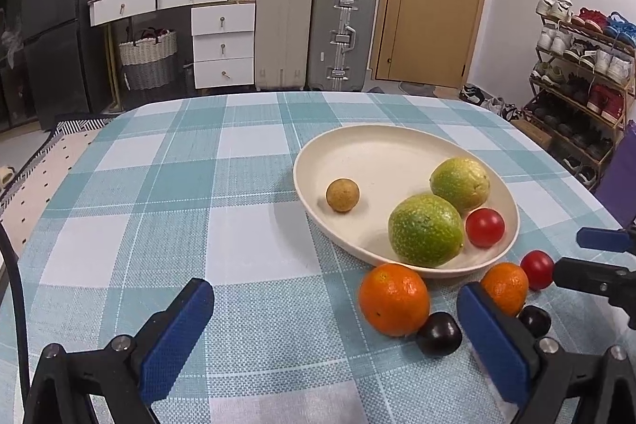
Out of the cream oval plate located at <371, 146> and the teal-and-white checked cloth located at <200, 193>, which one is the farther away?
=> cream oval plate
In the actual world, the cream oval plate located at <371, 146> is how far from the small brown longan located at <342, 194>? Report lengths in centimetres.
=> 11.0
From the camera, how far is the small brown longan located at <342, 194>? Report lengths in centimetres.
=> 22.0
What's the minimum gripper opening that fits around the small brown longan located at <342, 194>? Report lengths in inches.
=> 1.1
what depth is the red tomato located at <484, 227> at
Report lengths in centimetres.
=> 20.0
